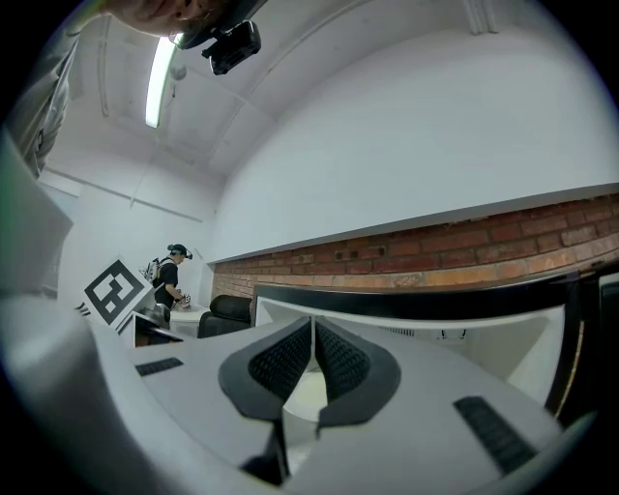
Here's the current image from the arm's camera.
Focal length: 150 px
So is pixel (191, 219) further from the camera than 5000 mm, would you say? -> nope
closer to camera: pixel (252, 254) or pixel (222, 145)? -> Closer: pixel (252, 254)
pixel (356, 318) further from lens than pixel (274, 260) -> nope
I need to know: is pixel (395, 194) over 790 mm from the camera? -> nope
Is pixel (200, 161) more than 1300 mm from where the picture was taken? -> yep
Distance between pixel (395, 194) and pixel (252, 254) please -> approx 971 mm
Checking: how far is pixel (356, 318) from pixel (274, 260)? -> Somewhere around 931 mm.
Measure pixel (200, 161) to pixel (222, 145), straight line. -> 799 mm or so.
